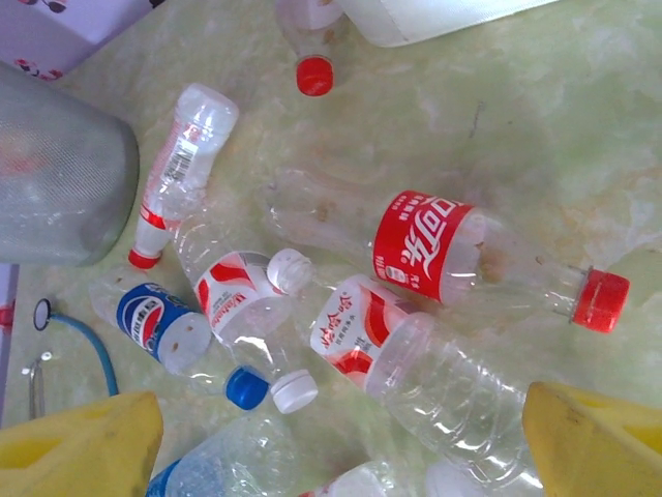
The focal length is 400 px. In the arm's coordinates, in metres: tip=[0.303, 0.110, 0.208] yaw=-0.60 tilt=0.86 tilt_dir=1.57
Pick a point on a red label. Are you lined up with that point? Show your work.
Red label: at (429, 243)
Where the gripper would land if lowered straight down: (497, 369)
Error right in the picture ~ -0.022 m
Error up in the picture ~ 0.068 m
Picture right, in the arm's axes = (cos(yaw), sin(yaw)) = (cos(-0.60), sin(-0.60)) = (0.825, -0.565)
Picture up, in the arm's axes = (-sin(yaw), cos(yaw)) = (0.565, 0.825)
Move = error right * picture right + error up * picture up = -0.022 * (0.825, -0.565) + 0.068 * (0.565, 0.825) = (0.020, 0.069) m
Goal = tip + move = (0.303, 0.110) + (0.020, 0.069) = (0.323, 0.179) m
Length of the move = sqrt(0.020**2 + 0.069**2) = 0.072 m
Lined up (within 0.02 m)? 0.072 >= 0.02, so no
